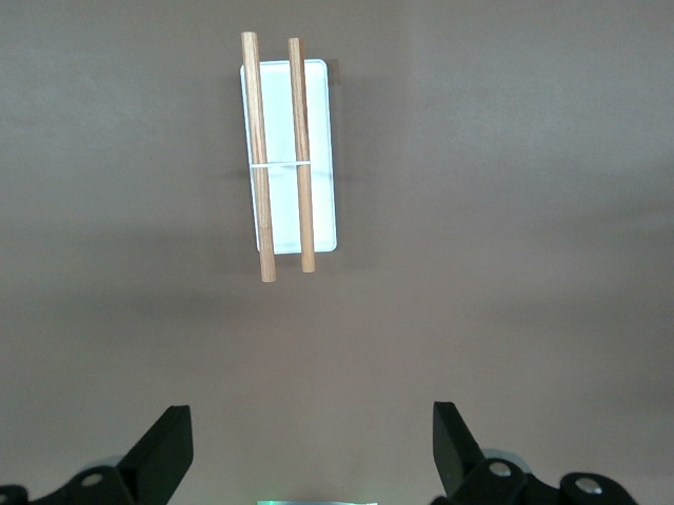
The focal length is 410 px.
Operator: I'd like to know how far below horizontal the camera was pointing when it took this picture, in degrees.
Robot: ~78°
